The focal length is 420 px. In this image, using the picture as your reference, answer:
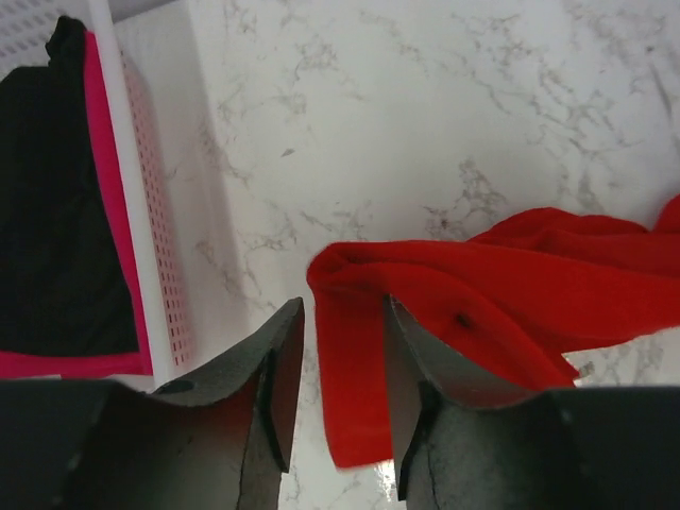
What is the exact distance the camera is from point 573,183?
0.32 meters

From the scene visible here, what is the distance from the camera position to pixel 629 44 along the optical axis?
32.2 centimetres

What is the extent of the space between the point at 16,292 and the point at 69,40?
209 millimetres

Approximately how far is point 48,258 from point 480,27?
1.321 feet

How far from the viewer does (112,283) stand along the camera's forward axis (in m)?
0.33

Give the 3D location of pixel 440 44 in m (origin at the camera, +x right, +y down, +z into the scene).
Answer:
(0.079, -0.177, 0.345)

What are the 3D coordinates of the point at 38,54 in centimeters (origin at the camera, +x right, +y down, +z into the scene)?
(-25.7, -16.9, 34.5)

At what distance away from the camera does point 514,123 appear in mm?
333

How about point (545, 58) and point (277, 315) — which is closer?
point (277, 315)

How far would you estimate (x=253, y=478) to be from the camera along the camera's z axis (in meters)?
0.07

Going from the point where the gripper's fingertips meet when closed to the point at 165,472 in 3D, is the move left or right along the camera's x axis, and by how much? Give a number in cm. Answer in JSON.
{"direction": "left", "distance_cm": 1.8}

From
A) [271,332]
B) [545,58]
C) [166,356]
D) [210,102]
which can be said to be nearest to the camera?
[271,332]

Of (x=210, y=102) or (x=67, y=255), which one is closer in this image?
(x=67, y=255)

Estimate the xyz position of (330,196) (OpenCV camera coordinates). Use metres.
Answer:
(-0.013, -0.051, 0.355)

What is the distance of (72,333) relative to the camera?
1.126 feet

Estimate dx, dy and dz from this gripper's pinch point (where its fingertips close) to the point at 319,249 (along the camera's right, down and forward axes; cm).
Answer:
(-2.1, -2.5, 20.5)

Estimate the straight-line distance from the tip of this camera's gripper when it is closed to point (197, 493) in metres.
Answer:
0.10

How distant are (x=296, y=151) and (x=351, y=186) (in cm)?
5.7

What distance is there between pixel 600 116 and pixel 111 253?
1.321 feet

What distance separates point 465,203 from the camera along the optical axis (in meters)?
0.34

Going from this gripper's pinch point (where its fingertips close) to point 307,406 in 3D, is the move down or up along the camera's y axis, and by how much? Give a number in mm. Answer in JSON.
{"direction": "down", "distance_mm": 108}

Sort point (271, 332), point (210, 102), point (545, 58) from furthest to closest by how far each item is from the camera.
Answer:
1. point (210, 102)
2. point (545, 58)
3. point (271, 332)

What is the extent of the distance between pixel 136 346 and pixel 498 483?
35.0cm

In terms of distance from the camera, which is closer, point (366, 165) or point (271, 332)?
point (271, 332)

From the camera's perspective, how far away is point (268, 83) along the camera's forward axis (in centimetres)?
36.8

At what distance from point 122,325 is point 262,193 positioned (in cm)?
15.8

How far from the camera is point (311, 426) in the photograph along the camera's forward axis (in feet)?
1.15
